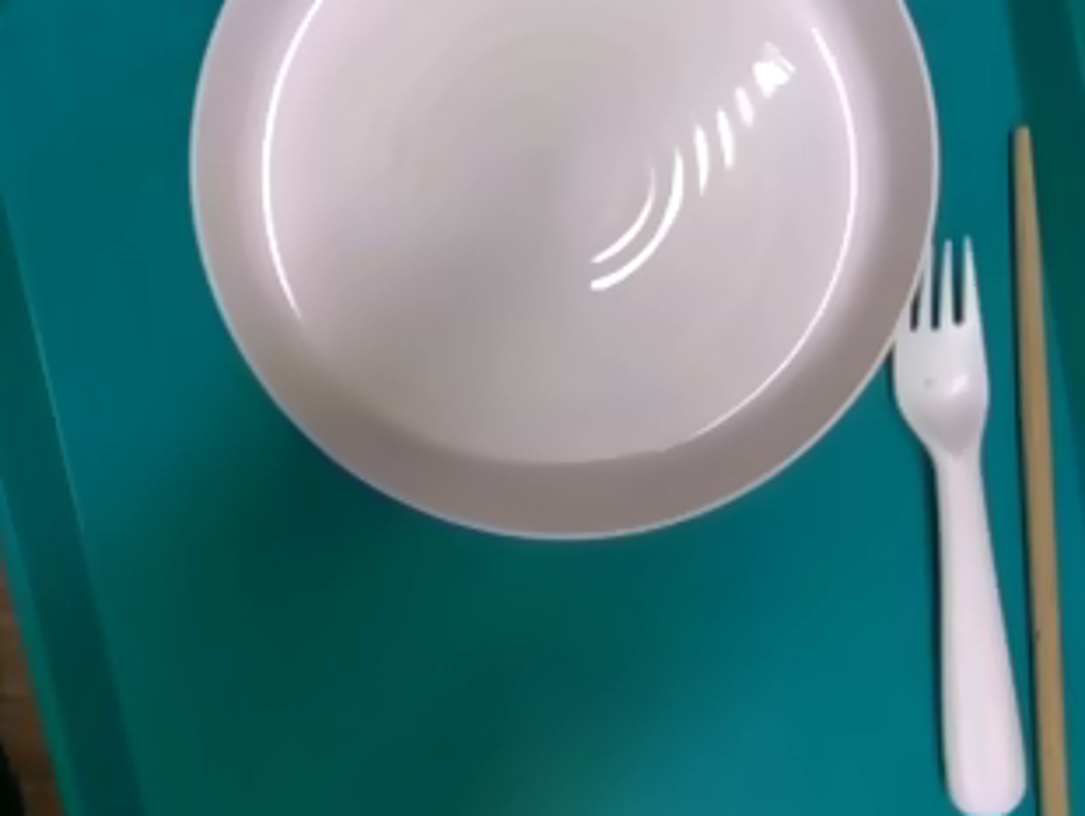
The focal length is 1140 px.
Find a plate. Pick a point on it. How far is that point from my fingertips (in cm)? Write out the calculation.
Where the fingertips would meet: pixel (552, 784), depth ≈ 9.5 cm
Plate: pixel (561, 148), depth ≈ 29.7 cm
Forward = object depth − fingertip depth = 29.7 − 9.5 = 20.2 cm
Right of the fingertips ≈ 0.0 cm
Down from the fingertips ≈ -9.4 cm
Distance = √(forward² + right² + down²) = √(20.2² + 0.0² + (-9.4)²) = 22.3 cm
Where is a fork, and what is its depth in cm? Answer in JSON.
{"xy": [964, 555], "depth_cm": 30.3}
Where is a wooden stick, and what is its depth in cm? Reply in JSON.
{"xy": [1034, 520], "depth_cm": 30.9}
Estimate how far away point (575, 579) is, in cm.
31.2
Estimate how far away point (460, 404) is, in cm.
30.1
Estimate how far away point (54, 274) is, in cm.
30.3
